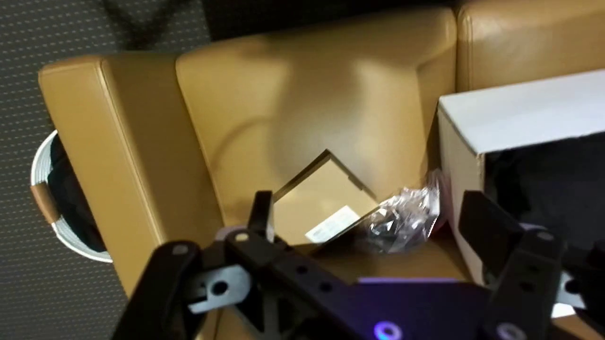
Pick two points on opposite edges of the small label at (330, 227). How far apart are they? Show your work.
Actual span ≈ 12.4 cm
Edge pixels: (311, 241), (353, 211)
Span in pixels = √((353 − 311)² + (241 − 211)²) = 52 px
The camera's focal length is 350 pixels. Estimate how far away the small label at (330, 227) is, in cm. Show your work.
Depth = focal length × actual span / span in pixels = 350 × 12.4 / 52 = 83.5 cm
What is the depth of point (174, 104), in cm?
69.5
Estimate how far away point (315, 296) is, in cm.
8.2
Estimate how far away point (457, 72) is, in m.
0.720
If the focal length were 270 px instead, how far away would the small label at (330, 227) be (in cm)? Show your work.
Depth = focal length × actual span / span in pixels = 270 × 12.4 / 52 = 64.4 cm
